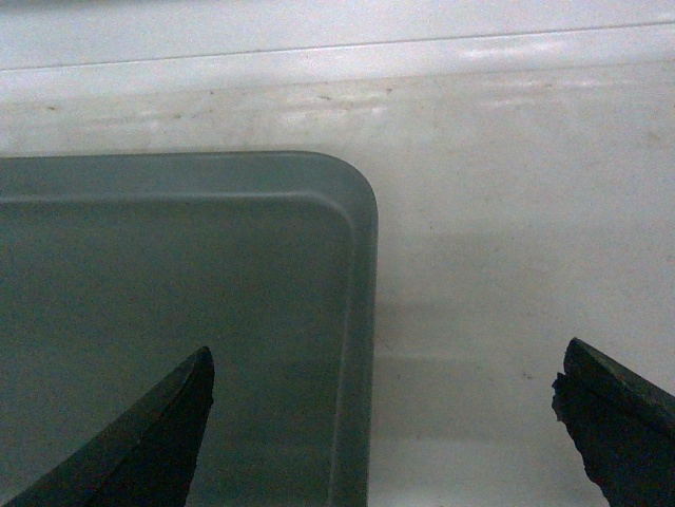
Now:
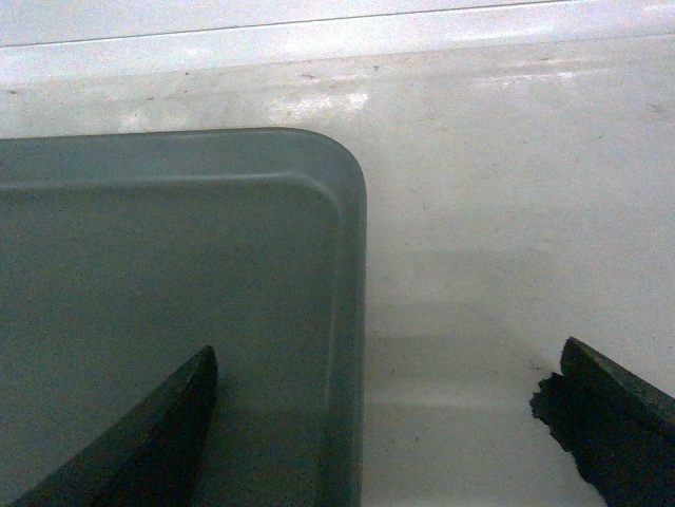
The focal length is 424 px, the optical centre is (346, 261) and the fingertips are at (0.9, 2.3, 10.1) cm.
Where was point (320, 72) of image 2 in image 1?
[336, 94]
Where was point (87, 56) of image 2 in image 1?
[119, 76]
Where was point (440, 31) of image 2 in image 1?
[449, 56]
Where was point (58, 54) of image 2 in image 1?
[92, 74]
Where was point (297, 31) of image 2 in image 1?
[316, 55]
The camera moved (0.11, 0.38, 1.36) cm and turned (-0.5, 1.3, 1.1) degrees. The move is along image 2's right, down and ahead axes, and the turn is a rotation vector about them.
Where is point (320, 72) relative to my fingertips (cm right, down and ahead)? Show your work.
In image 1: (336, 94)
Lens distortion: small
With the camera's turn undone = (336, 94) rotated by (0.5, -1.3, -1.1) degrees = (323, 90)
Disparity in y = 90 - 72 = 18 px
Pixels from centre = 90 - 261 = -171 px
Depth = (focal length * move down - pixels from centre * move ahead) / disparity = (424 * 0.38 - (-171) * 1.36) / 18 = (161.12 - (-232.56)) / 18 = 393.68 / 18 = 21.9 cm
Right of the camera = (x - centre x) * depth / focal length = (320 - 346) * 21.9 / 424 = -1.3 cm
Down from the camera = (y - centre y) * depth / focal length = (72 - 261) * 21.9 / 424 = -9.8 cm
Offset = (right, down, depth) - fingertips = (-1.3, -9.8, 21.9) - (0.9, 2.3, 10.1) = (-2.2, -12.1, 11.8) cm
Would closing now pinch that exact spot? no
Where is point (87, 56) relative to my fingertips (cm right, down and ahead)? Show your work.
In image 1: (119, 76)
Lens distortion: small
With the camera's turn undone = (119, 76) rotated by (0.5, -1.3, -1.1) degrees = (102, 74)
Disparity in y = 74 - 56 = 18 px
Pixels from centre = 74 - 261 = -187 px
Depth = (focal length * move down - pixels from centre * move ahead) / disparity = (424 * 0.38 - (-187) * 1.36) / 18 = (161.12 - (-254.32)) / 18 = 415.44 / 18 = 23.1 cm
Right of the camera ≈ -14.3 cm
Down from the camera ≈ -11.3 cm
Offset = (right, down, depth) - fingertips = (-14.3, -11.3, 23.1) - (0.9, 2.3, 10.1) = (-15.2, -13.6, 13.0) cm
Would closing now pinch that exact spot? no
